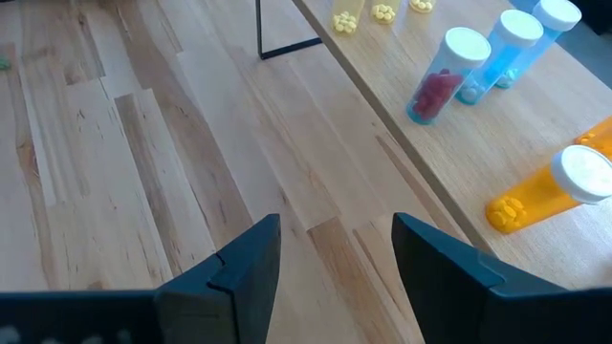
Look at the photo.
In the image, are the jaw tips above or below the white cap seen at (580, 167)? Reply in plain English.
In the image, the jaw tips are below the white cap seen at (580, 167).
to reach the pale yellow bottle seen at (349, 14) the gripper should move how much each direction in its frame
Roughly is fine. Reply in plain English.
I'd say 1 inch to the right, 3 inches up and 7 inches forward.
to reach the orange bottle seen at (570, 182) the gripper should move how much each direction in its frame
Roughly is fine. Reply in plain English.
I'd say 4 inches to the right, 0 inches up and 1 inch forward.
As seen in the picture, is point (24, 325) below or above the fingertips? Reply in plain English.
In the picture, point (24, 325) is below the fingertips.
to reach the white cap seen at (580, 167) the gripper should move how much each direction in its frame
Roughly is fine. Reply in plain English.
I'd say 4 inches to the right, 0 inches up and 1 inch forward.
